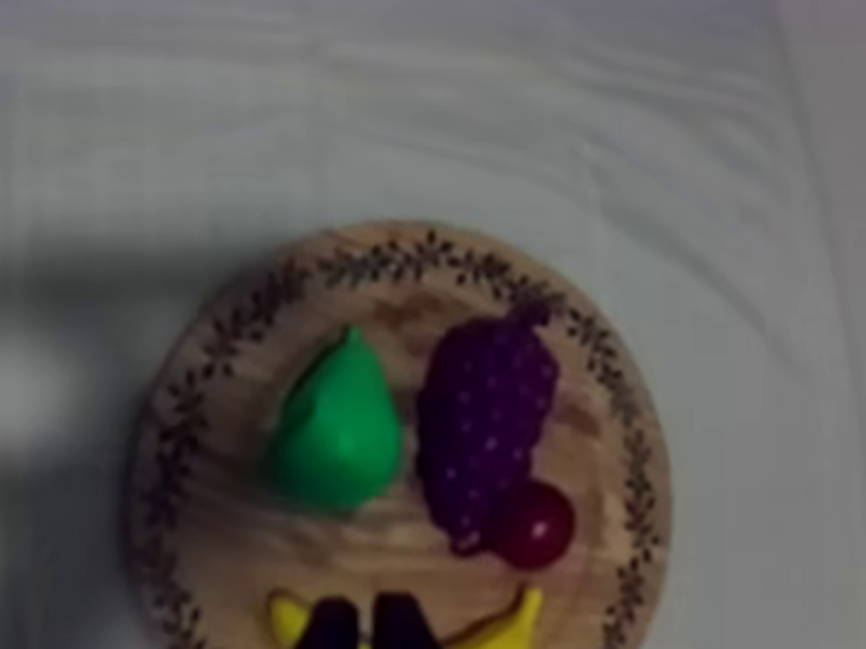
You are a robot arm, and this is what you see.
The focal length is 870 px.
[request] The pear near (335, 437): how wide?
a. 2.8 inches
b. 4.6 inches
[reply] a
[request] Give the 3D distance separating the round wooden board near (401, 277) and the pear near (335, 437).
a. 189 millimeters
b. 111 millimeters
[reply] b
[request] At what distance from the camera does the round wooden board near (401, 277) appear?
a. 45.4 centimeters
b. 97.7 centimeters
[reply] a
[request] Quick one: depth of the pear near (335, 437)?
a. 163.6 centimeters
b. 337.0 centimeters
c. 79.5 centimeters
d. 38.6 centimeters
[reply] d
